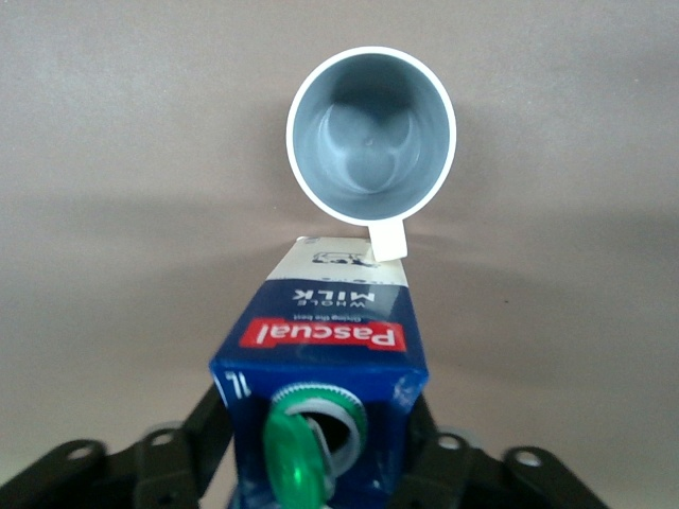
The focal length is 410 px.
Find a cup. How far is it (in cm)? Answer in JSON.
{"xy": [371, 137], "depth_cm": 28.0}
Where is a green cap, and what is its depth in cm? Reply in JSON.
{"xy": [302, 469], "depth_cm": 11.6}
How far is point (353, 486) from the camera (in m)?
0.14
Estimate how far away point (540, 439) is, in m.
0.34
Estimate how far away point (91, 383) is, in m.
0.35
